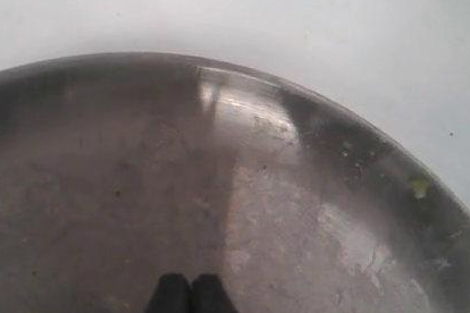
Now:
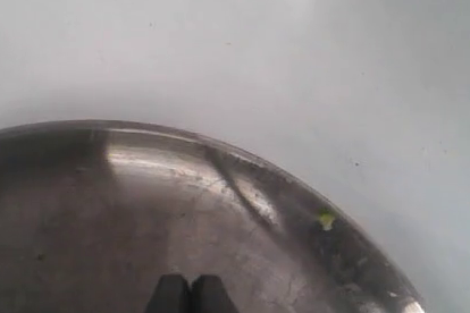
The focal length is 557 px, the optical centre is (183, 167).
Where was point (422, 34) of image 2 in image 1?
out of view
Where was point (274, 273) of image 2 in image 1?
[358, 239]
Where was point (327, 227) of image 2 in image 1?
[420, 194]
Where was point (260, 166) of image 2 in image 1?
[354, 123]
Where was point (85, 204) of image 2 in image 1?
[165, 145]
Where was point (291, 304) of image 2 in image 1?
[375, 273]
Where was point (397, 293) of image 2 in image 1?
out of view
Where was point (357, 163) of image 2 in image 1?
[451, 134]
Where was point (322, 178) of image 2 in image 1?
[414, 145]
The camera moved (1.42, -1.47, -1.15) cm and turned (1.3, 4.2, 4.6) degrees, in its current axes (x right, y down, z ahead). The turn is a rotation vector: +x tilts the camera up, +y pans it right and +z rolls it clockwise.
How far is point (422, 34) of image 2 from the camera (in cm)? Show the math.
In image 1: out of view, so can't triangulate
Depth by eye ≈ 30.9 cm
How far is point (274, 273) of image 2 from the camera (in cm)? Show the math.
In image 1: (358, 239)
Lens distortion: small
With the camera's turn undone = (358, 239) rotated by (-1.3, -4.2, -4.6) degrees = (320, 238)
Disparity in x = 320 - 274 = 46 px
Pixels from centre = 320 - 183 = 137 px
Depth = (focal length × move right - pixels from centre × move ahead) / disparity = (557 × 1.42 - 137 × (-1.15)) / 46 = (790.94 - (-157.55)) / 46 = 948.49 / 46 = 20.6 cm
